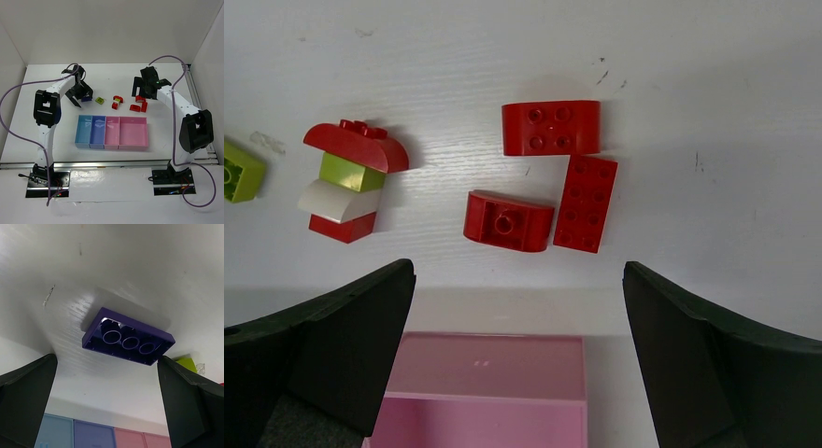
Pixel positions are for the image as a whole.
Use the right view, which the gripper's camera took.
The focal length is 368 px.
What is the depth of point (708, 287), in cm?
26.6
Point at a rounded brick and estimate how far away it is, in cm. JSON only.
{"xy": [507, 220], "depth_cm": 25.8}
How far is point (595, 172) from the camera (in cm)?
23.9
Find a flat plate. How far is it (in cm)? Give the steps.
Position in the image: (584, 203)
Endpoints: (575, 249), (594, 157)
Apparent size = √((594 − 575)² + (249 − 157)²) = 94 px
Real size ≈ 6.3 cm
Distance from the camera = focal length × real size ÷ apparent size = 368 × 6.3 ÷ 94 = 24.7 cm
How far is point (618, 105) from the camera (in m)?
0.246
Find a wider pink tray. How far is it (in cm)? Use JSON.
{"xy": [486, 392], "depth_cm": 22.5}
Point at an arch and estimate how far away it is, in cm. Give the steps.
Position in the image: (551, 127)
Endpoints: (503, 129), (600, 126)
Apparent size = √((600 − 503)² + (129 − 126)²) = 97 px
Real size ≈ 6.0 cm
Distance from the camera = focal length × real size ÷ apparent size = 368 × 6.0 ÷ 97 = 22.8 cm
